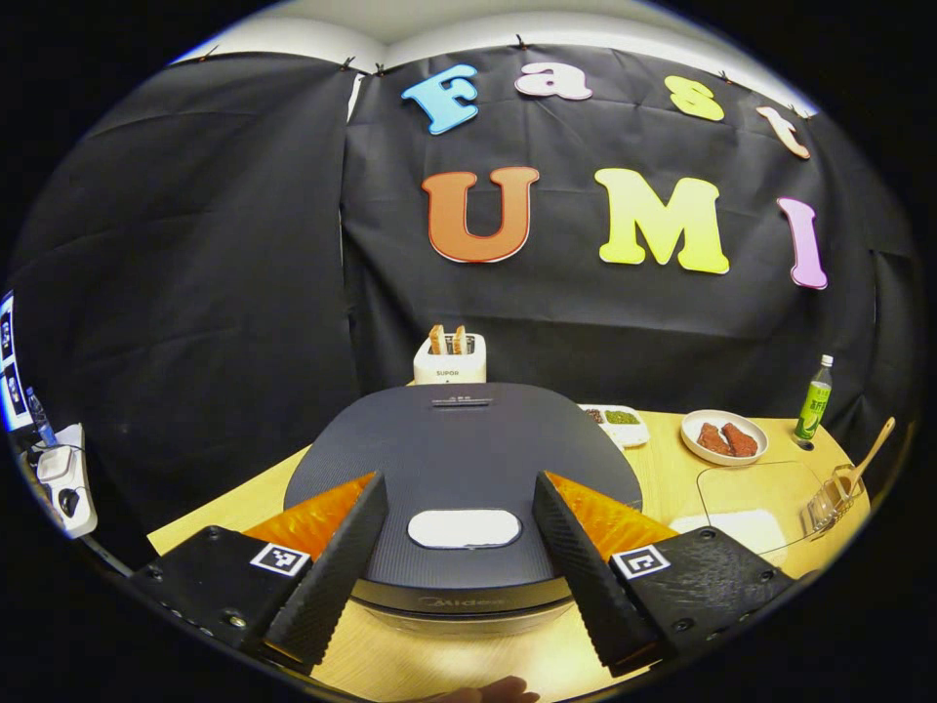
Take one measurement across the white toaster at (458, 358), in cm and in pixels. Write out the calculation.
Physical span ~ 11.3 cm
Endpoints: (414, 360), (486, 357)
Apparent span = sqrt((486 - 414)**2 + (360 - 357)**2) = 72 px
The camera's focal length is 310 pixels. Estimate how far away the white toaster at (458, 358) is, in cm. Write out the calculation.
Distance from the camera = focal length * physical span / apparent span = 310 * 11.3 / 72 = 48.7 cm
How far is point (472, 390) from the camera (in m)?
0.274
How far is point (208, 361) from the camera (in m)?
0.554
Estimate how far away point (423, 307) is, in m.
0.769
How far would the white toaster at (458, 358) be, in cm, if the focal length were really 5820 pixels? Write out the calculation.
Distance from the camera = focal length * physical span / apparent span = 5820 * 11.3 / 72 = 913.4 cm
